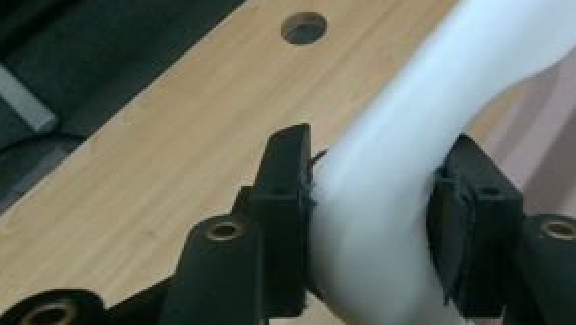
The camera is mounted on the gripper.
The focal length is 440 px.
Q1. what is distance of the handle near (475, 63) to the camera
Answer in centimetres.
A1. 9.2

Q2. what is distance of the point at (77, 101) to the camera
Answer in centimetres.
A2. 143.1

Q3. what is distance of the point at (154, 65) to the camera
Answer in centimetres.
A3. 144.2

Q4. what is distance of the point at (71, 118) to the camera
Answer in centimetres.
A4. 140.0

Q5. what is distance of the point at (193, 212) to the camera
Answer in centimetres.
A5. 37.5

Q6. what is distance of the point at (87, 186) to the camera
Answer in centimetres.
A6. 41.2

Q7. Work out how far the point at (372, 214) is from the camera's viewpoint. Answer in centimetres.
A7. 8.9

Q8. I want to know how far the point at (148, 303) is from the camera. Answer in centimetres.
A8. 7.2

